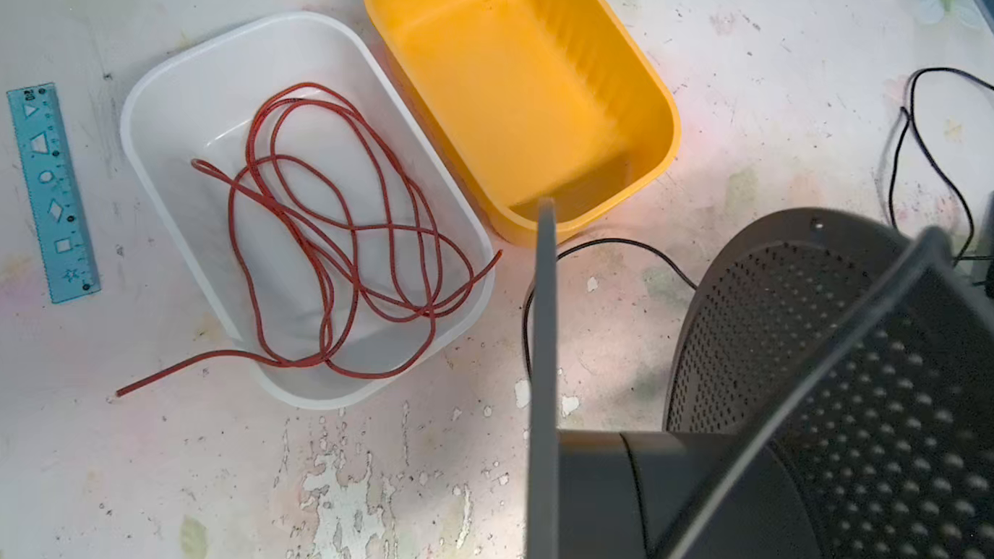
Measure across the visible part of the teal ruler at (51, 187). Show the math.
Actual size ~ 16.0 cm
Opposite edges: (29, 87), (76, 297)
Size in pixels = sqrt((76 - 29)**2 + (297 - 87)**2) = 215 px
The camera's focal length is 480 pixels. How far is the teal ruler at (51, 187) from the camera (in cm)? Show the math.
Depth = focal length * actual size / size in pixels = 480 * 16.0 / 215 = 35.7 cm
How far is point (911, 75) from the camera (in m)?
0.502
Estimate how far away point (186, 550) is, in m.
0.321
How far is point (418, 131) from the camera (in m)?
0.332
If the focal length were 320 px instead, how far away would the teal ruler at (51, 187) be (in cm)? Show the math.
Depth = focal length * actual size / size in pixels = 320 * 16.0 / 215 = 23.8 cm
